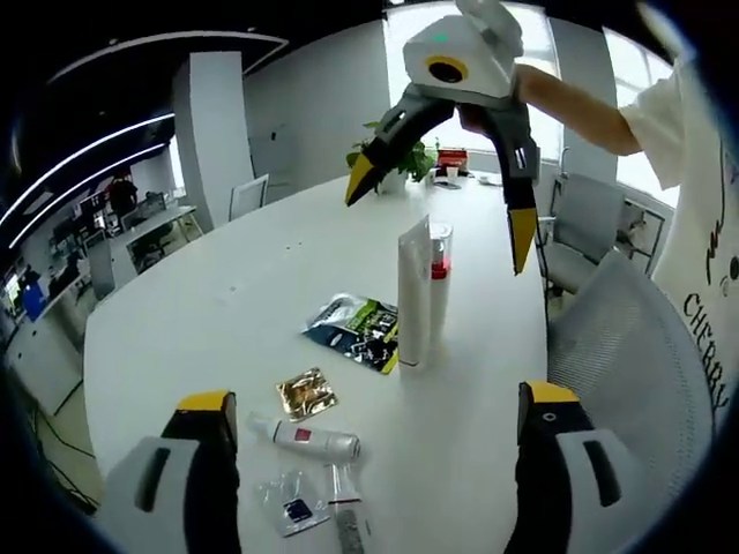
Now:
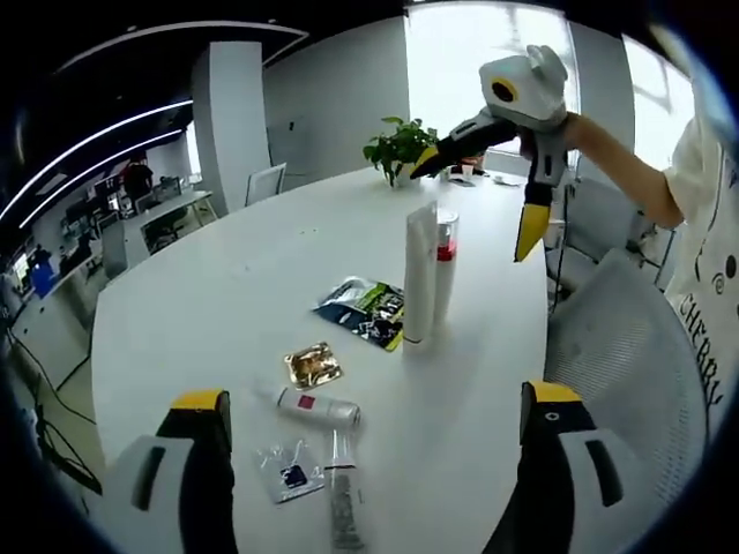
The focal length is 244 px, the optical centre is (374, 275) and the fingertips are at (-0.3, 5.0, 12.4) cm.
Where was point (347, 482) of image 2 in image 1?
[353, 516]
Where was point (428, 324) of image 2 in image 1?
[425, 347]
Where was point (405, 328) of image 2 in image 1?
[401, 350]
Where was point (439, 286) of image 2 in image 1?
[434, 306]
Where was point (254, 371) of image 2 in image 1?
[247, 402]
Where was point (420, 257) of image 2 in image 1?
[414, 280]
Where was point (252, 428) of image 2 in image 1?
[251, 462]
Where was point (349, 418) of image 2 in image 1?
[348, 450]
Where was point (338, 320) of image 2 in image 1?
[329, 342]
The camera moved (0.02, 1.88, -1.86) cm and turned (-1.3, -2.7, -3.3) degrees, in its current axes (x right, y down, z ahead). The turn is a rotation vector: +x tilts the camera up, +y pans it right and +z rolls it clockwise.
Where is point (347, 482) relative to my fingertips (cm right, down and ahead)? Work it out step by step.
In image 1: (353, 516)
Lens distortion: too large to triangulate
Estimated depth ≈ 14.7 cm
Right of the camera ≈ -2.3 cm
Down from the camera ≈ 17.1 cm
Offset = (right, down, depth) - fingertips = (-2.3, 17.1, 14.7) - (-0.3, 5.0, 12.4) = (-2.0, 12.1, 2.3) cm
Would the fingertips close on that exact spot? no
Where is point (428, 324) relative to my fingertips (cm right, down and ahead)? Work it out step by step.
In image 1: (425, 347)
Lens distortion: small
Corrected for the turn = (425, 347) rotated by (1.3, 2.7, 3.3) degrees = (433, 345)
Parallax in y = 345 - 324 = 21 px
Pixels from centre = 345 - 275 = 70 px
Depth = (focal length × move down - pixels from centre × move ahead) / parallax = (244 × 1.88 - 70 × (-1.86)) / 21 = (458.72 - (-130.2)) / 21 = 588.92 / 21 = 28.0 cm
Right of the camera ≈ 6.4 cm
Down from the camera ≈ 5.8 cm
Offset = (right, down, depth) - fingertips = (6.4, 5.8, 28.0) - (-0.3, 5.0, 12.4) = (6.7, 0.8, 15.6) cm
Would the fingertips close on that exact spot? no
